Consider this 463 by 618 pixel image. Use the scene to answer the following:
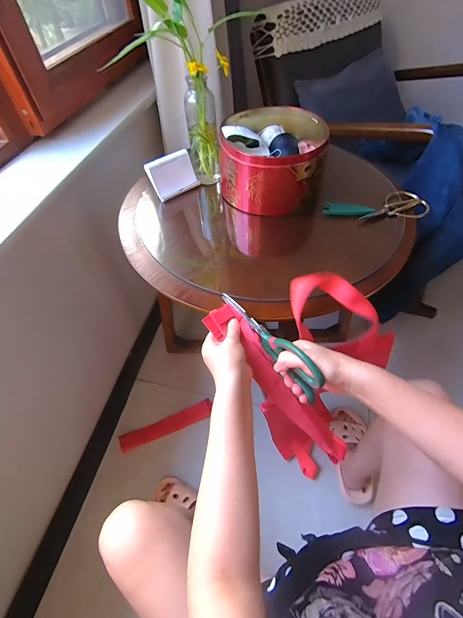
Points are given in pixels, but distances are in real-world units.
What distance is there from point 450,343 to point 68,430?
1.312 m

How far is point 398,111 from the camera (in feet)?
3.813

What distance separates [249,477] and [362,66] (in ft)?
4.452

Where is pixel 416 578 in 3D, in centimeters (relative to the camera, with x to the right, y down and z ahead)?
(17.2, 25.0, 28.4)

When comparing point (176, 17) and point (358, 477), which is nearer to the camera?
point (176, 17)

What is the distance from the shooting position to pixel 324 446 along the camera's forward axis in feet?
1.436

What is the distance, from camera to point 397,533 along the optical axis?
46.8 cm

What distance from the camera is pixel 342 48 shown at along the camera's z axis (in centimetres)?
105.8

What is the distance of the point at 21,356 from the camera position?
0.644 meters

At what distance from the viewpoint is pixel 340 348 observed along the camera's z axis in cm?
48.7

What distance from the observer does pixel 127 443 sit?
92.4 centimetres

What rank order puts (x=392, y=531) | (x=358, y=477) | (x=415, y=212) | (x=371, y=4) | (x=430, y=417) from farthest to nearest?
1. (x=371, y=4)
2. (x=358, y=477)
3. (x=415, y=212)
4. (x=392, y=531)
5. (x=430, y=417)

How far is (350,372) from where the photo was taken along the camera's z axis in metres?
0.351

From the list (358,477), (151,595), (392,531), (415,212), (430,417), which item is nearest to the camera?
(430,417)

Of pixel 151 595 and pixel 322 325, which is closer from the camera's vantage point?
pixel 151 595

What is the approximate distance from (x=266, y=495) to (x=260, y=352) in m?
0.599

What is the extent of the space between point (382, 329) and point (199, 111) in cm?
99.9

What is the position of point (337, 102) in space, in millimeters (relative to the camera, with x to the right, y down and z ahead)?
(370, -725, 1070)

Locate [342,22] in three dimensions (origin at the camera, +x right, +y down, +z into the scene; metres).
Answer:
(0.370, -0.958, 1.021)

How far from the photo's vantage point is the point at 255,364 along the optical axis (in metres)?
0.443

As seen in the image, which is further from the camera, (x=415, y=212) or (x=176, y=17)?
(x=415, y=212)

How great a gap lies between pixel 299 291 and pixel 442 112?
146.1cm

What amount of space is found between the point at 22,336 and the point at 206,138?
555 mm
